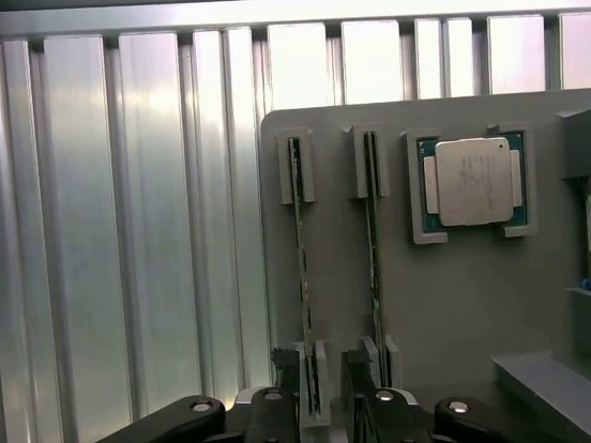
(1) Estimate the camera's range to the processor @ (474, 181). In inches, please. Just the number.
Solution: 8.2
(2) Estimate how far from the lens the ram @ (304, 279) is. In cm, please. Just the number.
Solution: 21.1
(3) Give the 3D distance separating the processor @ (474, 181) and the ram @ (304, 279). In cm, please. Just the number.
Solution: 9.8
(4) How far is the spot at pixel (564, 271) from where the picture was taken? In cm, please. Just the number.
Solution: 22.4
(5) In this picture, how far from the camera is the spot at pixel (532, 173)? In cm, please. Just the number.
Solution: 21.0
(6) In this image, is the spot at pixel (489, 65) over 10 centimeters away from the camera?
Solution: Yes
